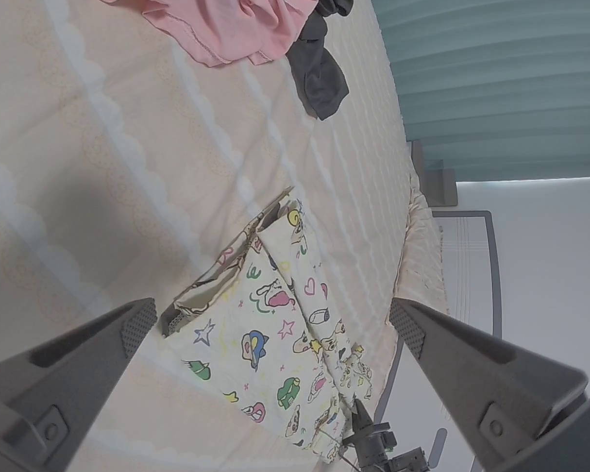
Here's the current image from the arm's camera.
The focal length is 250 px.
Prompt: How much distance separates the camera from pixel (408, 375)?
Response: 0.989 m or so.

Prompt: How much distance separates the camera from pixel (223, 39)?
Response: 0.166 m from the camera.

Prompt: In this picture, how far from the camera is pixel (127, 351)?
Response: Around 0.074 m.

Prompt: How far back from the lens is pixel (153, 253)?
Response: I'd say 0.160 m.

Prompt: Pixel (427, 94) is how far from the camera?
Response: 1.228 m or so.

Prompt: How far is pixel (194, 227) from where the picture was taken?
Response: Approximately 0.188 m.

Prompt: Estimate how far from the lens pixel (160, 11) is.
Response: Roughly 0.124 m.

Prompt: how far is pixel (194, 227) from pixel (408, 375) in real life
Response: Best guess: 1.148 m.

